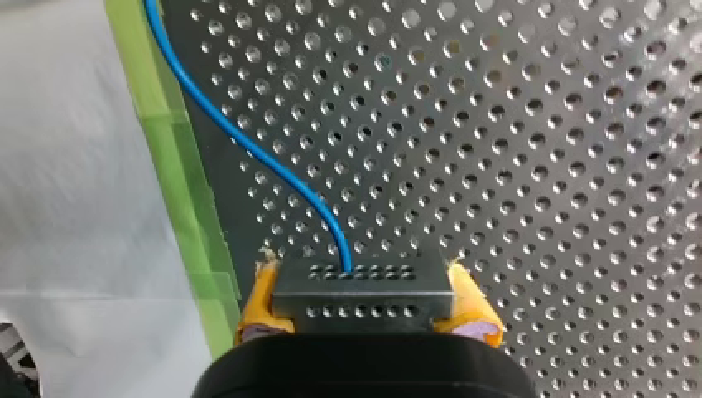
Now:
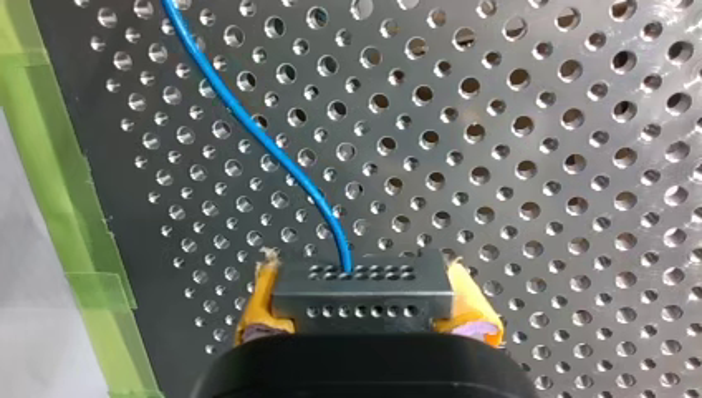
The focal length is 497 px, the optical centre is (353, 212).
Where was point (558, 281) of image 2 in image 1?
[566, 282]
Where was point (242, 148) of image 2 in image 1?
[328, 183]
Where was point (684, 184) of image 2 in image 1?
[660, 215]
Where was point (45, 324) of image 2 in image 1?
[167, 311]
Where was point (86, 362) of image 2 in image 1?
[198, 341]
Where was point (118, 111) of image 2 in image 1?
[238, 156]
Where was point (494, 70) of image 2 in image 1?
[517, 132]
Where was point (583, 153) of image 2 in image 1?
[584, 191]
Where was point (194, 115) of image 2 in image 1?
[294, 159]
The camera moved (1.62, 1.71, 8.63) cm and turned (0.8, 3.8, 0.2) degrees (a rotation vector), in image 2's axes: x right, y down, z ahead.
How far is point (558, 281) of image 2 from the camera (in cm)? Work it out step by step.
Match in image 1: (566, 282)
Lens distortion: small
Without the rotation = (566, 282) rotated by (-0.8, -3.8, -0.2) degrees = (529, 287)
Parallax in x = 529 - 558 = -29 px
Pixels from centre = 529 - 353 = 176 px
Depth = (focal length · move right - pixels from centre · move ahead) / parallax = (497 · 1.62 - 176 · 8.63) / (-29) = (805.14 - 1518.88) / (-29) = -713.74 / (-29) = 24.6 cm
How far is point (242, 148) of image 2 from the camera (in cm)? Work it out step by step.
Match in image 1: (328, 183)
Lens distortion: small
Without the rotation = (328, 183) rotated by (-0.8, -3.8, -0.2) degrees = (295, 190)
Parallax in x = 295 - 242 = 53 px
Pixels from centre = 295 - 353 = -58 px
Depth = (focal length · move right - pixels from centre · move ahead) / parallax = (497 · 1.62 - (-58) · 8.63) / 53 = (805.14 - (-500.54)) / 53 = 1305.68 / 53 = 24.6 cm
